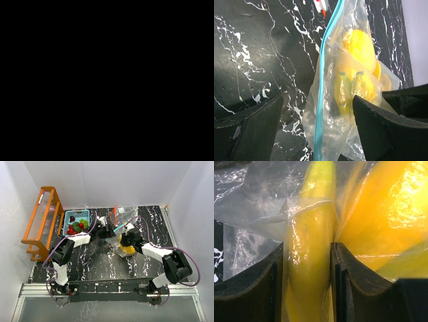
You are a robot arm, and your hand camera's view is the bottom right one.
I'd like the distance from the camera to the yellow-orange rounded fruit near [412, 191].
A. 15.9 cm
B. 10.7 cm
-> A
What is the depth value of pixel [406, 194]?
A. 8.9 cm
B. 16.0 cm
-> B
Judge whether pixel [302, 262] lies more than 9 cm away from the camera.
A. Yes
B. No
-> A
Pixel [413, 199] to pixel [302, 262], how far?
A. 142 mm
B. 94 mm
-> B
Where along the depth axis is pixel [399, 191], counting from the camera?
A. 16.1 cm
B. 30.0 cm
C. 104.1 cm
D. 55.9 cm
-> A
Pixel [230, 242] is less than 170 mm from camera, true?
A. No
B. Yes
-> A
